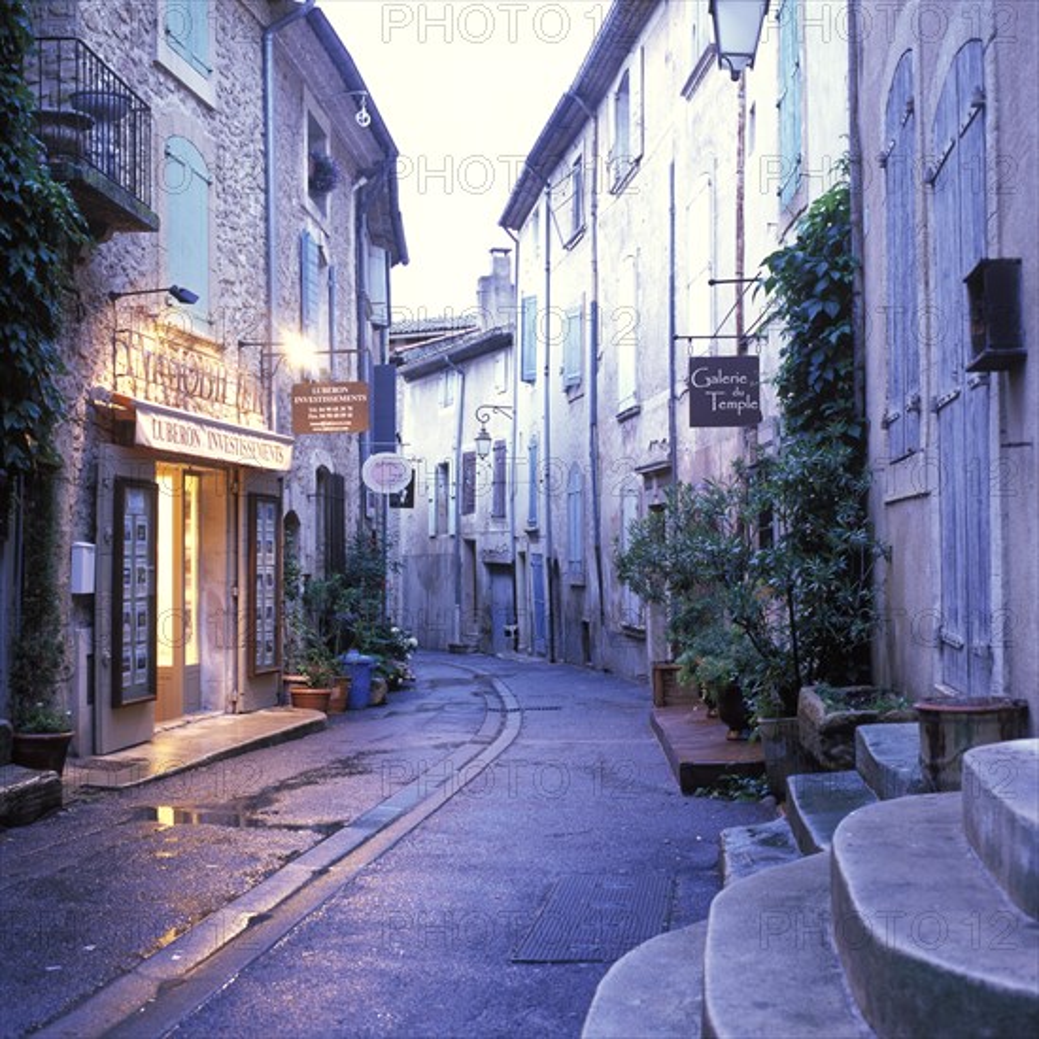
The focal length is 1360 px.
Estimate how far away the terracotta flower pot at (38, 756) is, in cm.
848.4
